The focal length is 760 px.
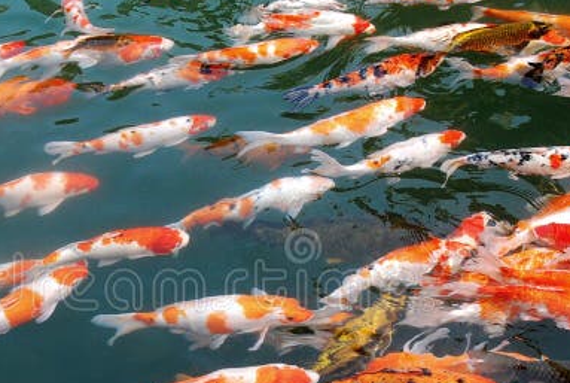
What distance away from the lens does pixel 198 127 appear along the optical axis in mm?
7247

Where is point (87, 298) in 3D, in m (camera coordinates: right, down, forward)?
(-1.54, 0.83, 5.74)

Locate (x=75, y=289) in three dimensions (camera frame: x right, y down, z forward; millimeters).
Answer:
(-1633, 760, 5721)

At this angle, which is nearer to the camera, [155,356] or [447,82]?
[155,356]

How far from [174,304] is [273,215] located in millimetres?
1419

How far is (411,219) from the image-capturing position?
6.39 meters

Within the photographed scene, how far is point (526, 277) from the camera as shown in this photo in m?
5.22

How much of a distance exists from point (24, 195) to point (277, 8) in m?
3.58

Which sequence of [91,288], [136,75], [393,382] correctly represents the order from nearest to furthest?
[393,382] → [91,288] → [136,75]

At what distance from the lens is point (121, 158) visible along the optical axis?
24.0 ft

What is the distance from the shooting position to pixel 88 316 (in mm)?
5638

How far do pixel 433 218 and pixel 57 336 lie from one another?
125 inches

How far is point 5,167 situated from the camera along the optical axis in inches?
281

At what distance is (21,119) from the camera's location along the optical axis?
309 inches

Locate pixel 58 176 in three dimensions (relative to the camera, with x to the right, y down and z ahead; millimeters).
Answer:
(-2005, -134, 6588)

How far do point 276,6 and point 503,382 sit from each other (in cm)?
503

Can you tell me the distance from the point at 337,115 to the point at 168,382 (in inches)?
124

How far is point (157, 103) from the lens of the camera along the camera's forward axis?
26.5 ft

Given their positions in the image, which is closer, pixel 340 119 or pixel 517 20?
pixel 340 119

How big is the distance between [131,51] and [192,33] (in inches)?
43.1

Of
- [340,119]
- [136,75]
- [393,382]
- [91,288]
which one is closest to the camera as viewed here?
[393,382]

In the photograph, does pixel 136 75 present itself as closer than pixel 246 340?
No

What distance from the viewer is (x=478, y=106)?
776cm
